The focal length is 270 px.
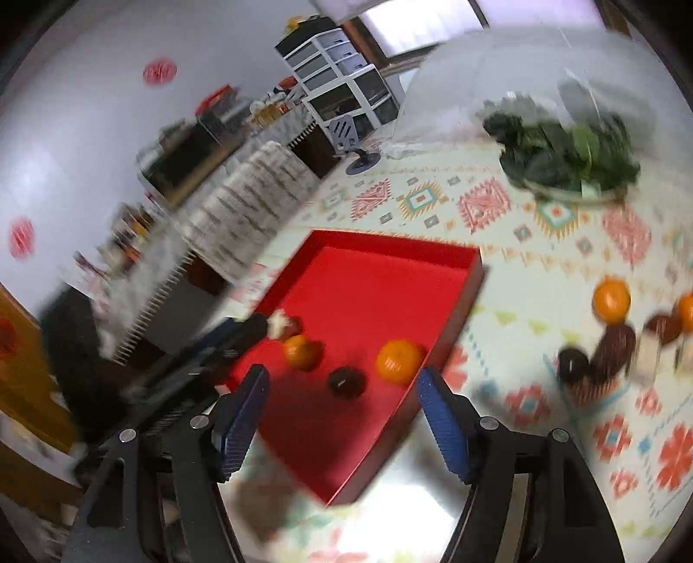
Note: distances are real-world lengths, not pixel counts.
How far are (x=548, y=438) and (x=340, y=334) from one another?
8.73 inches

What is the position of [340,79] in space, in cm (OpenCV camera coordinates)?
(-1.0, -113.7, 102.8)

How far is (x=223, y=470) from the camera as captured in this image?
62 mm

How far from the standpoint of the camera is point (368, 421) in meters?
0.200

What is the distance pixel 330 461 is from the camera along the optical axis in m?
0.193

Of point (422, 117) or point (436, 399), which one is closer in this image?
point (436, 399)

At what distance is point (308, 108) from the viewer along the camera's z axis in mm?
1300

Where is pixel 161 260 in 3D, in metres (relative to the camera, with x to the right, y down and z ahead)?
(-0.828, -0.176, 1.007)

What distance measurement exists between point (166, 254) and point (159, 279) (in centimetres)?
12.1

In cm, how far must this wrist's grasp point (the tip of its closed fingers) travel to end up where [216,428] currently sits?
7.2

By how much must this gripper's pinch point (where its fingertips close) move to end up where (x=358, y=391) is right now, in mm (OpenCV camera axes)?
(13, 41, 86)

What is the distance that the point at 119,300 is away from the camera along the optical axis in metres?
0.906

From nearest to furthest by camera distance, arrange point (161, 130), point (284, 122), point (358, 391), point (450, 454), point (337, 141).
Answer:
point (450, 454) < point (358, 391) < point (337, 141) < point (161, 130) < point (284, 122)

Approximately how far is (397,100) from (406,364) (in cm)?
164.6

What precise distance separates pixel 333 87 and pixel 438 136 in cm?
112.0

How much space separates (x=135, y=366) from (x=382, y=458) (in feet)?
5.343

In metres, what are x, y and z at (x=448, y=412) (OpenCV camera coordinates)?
(0.037, 0.039, 0.081)

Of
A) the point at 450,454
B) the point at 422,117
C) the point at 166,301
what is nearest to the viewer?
the point at 450,454

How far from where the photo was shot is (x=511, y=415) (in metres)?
0.146

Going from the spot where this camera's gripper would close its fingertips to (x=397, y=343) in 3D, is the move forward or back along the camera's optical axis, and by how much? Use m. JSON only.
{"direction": "forward", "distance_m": 0.065}

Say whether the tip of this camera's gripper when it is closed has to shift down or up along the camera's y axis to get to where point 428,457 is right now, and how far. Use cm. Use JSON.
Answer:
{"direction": "down", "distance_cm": 7.8}

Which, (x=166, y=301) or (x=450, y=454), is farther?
(x=166, y=301)

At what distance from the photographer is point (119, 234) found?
104.4cm

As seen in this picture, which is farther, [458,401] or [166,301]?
[166,301]

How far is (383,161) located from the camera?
464 millimetres

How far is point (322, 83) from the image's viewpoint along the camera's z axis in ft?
3.660

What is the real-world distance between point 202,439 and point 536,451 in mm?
106
